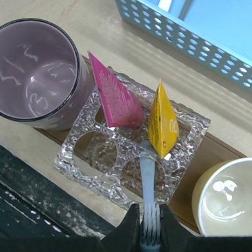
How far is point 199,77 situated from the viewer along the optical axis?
33.9 centimetres

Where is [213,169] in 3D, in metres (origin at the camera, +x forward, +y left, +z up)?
(0.221, -0.072, -0.035)

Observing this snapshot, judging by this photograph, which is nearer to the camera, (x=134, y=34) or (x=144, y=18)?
(x=144, y=18)

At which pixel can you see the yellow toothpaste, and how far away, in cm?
(162,120), 16.0 cm

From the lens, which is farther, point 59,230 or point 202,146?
point 59,230

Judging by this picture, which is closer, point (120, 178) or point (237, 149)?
point (120, 178)

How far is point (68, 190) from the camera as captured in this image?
0.338 metres

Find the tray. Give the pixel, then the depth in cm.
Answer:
(218, 150), 29.9 cm

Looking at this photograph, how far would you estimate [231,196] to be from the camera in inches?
11.87

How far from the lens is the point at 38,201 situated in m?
0.354

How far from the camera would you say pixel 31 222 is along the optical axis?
33.6cm

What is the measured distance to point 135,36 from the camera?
0.356m

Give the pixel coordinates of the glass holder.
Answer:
(71, 167)

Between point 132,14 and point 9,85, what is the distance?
153mm

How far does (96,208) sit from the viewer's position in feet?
1.088

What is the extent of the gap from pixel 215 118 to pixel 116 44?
15.4 cm

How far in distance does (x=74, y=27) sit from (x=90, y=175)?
0.714 ft

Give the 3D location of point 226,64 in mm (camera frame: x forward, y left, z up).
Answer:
(290, -107, 66)

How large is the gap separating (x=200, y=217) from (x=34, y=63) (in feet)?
0.759

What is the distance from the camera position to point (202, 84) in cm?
33.8
